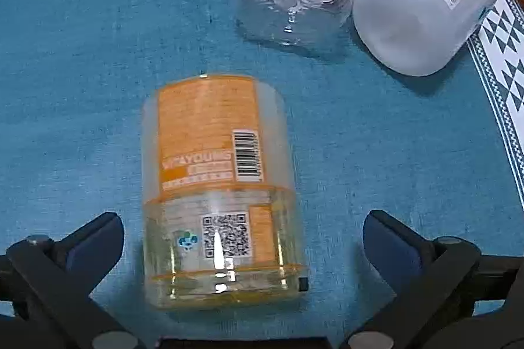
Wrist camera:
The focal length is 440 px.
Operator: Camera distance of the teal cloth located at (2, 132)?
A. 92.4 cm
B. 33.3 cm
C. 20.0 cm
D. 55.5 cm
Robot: C
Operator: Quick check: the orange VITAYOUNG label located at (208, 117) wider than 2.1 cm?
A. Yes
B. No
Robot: A
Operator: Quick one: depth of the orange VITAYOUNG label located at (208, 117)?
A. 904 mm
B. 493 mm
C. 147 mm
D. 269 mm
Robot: C
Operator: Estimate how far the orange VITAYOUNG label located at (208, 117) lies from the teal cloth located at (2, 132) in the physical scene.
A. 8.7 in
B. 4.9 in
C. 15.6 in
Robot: B
